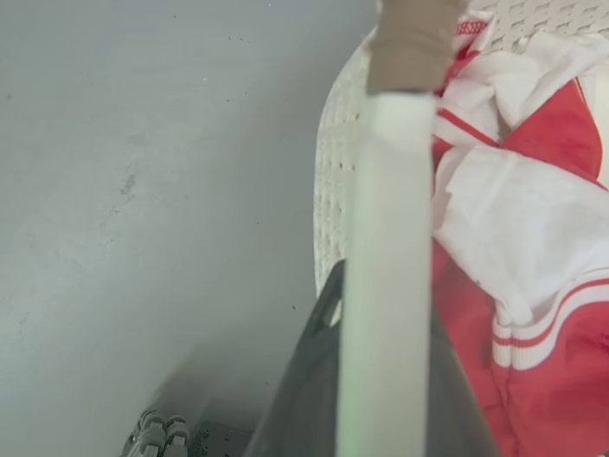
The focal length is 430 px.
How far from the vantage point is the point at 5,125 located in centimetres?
39.5

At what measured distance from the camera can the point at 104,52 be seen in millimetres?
388

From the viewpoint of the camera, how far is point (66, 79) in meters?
0.391

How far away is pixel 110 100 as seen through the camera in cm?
38.3

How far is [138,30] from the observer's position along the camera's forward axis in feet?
1.258

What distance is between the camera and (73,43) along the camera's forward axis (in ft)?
1.289
